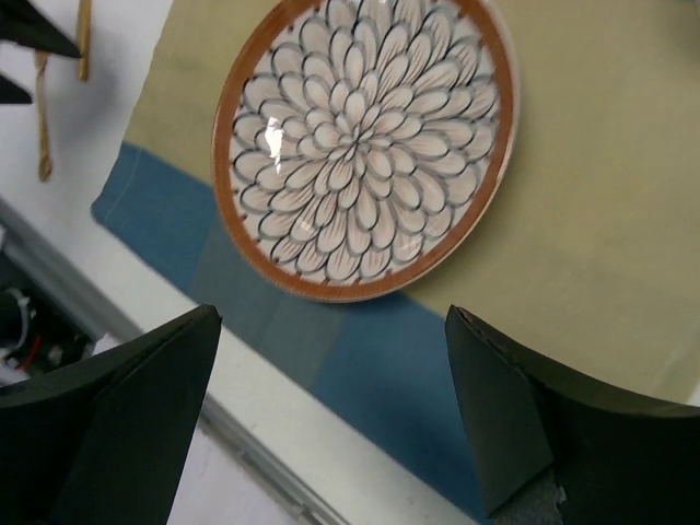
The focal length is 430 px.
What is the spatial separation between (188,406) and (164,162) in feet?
1.028

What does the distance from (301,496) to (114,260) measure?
0.929 feet

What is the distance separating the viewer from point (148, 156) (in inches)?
15.37

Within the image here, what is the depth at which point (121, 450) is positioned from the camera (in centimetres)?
8.7

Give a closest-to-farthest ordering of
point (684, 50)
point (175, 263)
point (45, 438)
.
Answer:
point (45, 438), point (684, 50), point (175, 263)

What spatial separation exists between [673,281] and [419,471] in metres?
0.170

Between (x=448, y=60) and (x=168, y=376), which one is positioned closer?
(x=168, y=376)

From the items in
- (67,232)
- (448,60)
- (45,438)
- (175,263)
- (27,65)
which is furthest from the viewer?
(27,65)

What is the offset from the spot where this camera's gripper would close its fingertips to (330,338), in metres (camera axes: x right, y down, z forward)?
(-0.007, 0.030, 0.139)

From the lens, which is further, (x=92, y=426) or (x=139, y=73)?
(x=139, y=73)

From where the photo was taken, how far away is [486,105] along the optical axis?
22.9 centimetres

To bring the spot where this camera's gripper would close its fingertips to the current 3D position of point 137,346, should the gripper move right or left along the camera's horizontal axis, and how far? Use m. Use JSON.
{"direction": "left", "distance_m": 0.045}

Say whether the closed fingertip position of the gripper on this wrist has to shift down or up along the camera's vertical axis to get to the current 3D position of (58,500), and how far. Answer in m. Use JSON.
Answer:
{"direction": "down", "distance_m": 0.022}

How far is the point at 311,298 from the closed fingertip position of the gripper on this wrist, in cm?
11.0

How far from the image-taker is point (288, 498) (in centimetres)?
30.5

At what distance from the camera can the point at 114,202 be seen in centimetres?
41.3

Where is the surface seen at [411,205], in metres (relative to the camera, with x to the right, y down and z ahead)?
(0.037, -0.038, 0.259)

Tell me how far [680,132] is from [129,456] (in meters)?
0.255

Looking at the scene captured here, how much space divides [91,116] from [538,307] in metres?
0.469

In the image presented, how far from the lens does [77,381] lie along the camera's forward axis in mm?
81

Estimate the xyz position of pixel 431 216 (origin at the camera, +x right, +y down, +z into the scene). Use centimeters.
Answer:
(4.7, -3.1, 24.8)

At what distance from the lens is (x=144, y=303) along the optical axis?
390 mm

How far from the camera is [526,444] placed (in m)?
0.084

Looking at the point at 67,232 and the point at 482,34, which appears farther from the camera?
the point at 67,232

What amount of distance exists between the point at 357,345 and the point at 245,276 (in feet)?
0.349

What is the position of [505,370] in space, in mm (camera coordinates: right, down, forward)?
(35, 23, 95)

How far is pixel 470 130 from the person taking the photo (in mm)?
238
